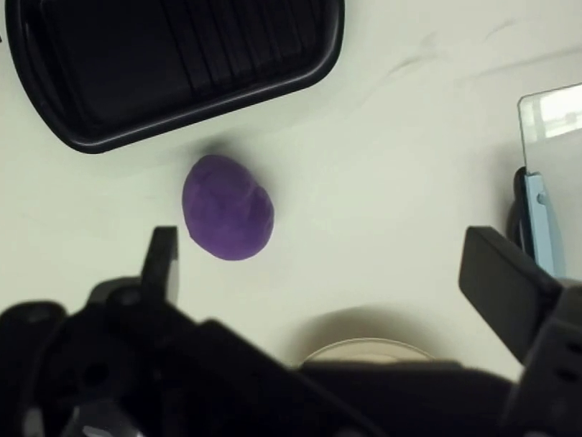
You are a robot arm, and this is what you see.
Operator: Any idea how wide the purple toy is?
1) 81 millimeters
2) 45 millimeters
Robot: 1
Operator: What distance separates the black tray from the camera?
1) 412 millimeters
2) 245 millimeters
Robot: 1
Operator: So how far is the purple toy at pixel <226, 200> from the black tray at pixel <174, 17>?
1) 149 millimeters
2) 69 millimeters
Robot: 1
